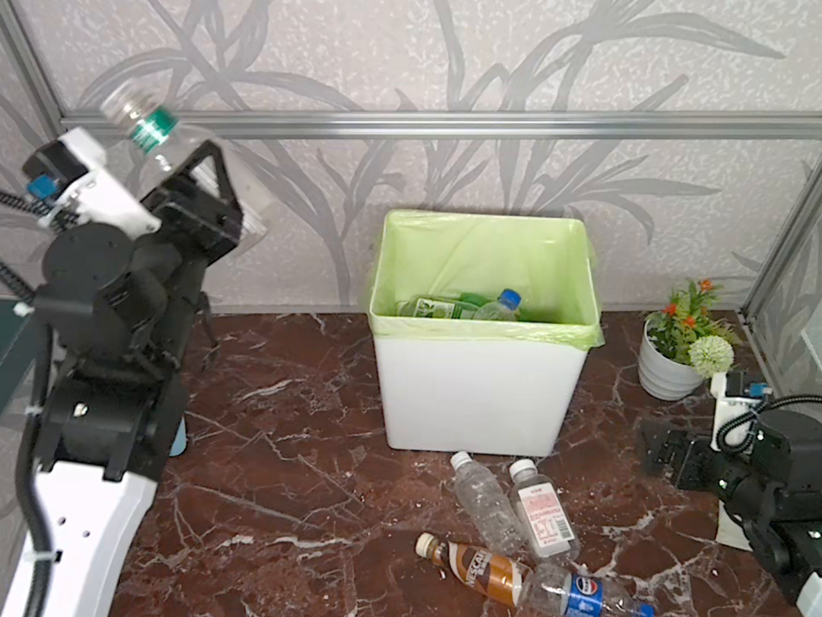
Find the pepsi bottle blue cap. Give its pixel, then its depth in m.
(569, 595), 0.829 m
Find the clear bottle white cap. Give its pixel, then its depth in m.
(494, 515), 0.959 m
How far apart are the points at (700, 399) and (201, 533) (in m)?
0.848
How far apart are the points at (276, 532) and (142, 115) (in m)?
0.615
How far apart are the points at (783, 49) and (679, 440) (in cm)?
61.2
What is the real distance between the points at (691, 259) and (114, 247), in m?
1.080
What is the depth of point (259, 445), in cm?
105.3
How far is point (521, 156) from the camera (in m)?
1.042
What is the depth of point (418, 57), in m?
0.916
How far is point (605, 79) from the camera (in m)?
0.947
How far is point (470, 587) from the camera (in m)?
0.860
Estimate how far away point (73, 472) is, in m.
0.420
